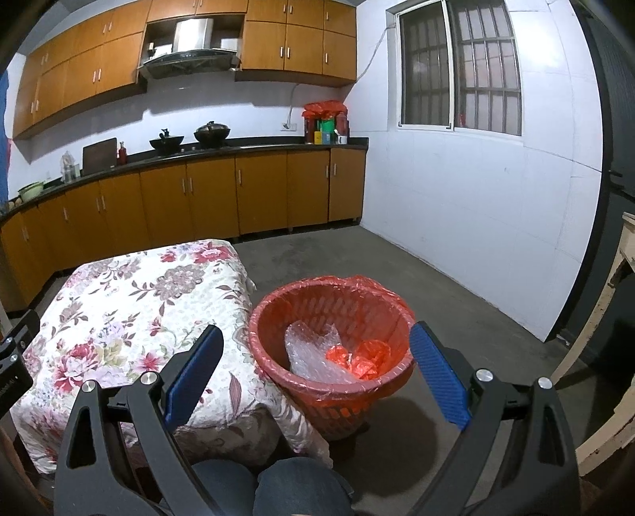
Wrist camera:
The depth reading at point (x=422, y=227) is 1.7 metres.
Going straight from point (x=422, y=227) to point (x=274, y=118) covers 1.7 metres.
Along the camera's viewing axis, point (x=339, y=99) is 2.3 metres out.
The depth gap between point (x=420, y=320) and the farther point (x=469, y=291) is 0.2 metres.
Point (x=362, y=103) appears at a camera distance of 2.0 metres.
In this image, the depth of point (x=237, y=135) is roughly 2.0 metres.
